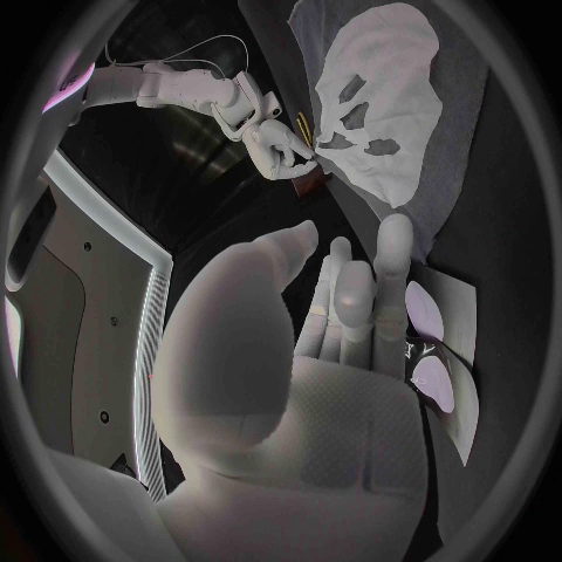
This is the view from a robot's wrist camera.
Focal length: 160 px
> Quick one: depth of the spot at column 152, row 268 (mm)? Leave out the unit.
1280
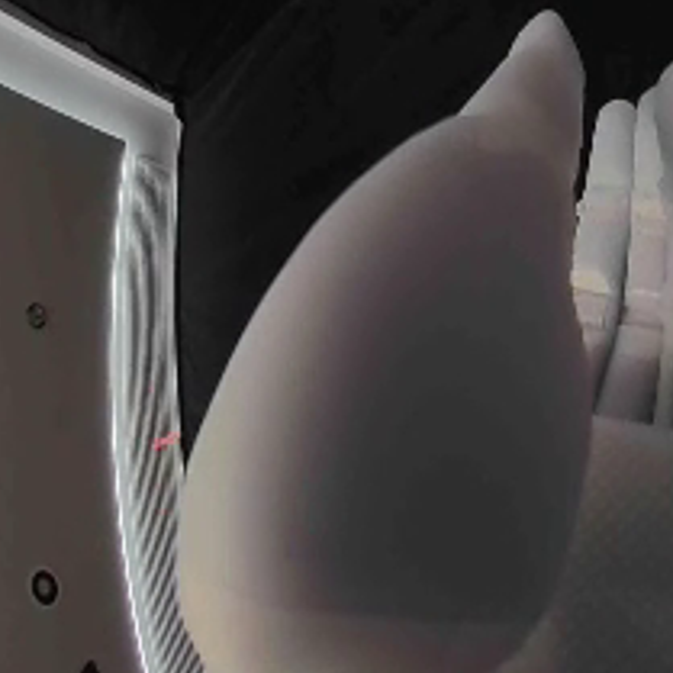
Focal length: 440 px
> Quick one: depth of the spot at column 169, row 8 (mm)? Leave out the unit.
1356
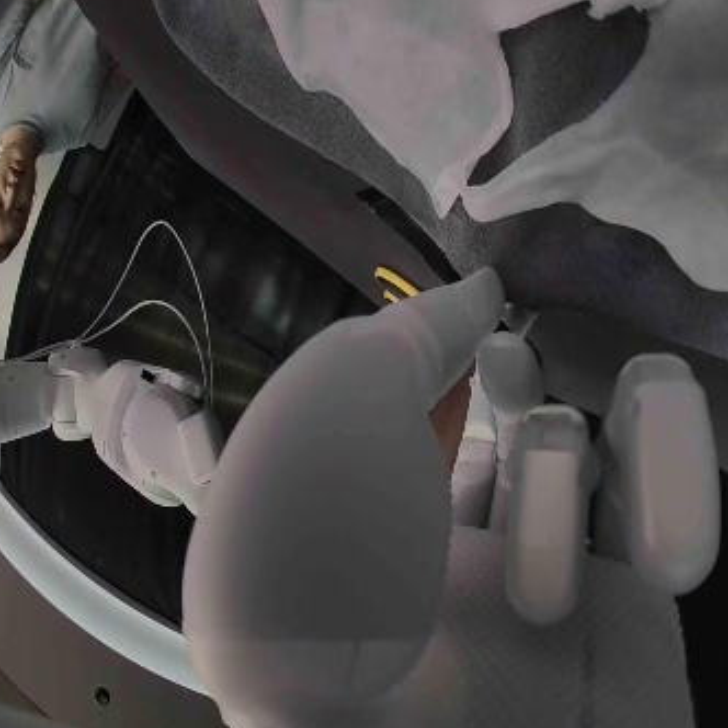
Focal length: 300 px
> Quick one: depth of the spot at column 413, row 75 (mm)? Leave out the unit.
80
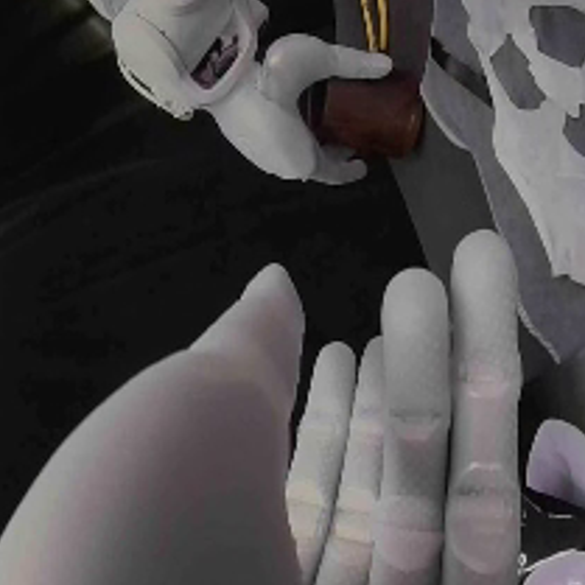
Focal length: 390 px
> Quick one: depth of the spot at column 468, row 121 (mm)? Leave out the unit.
321
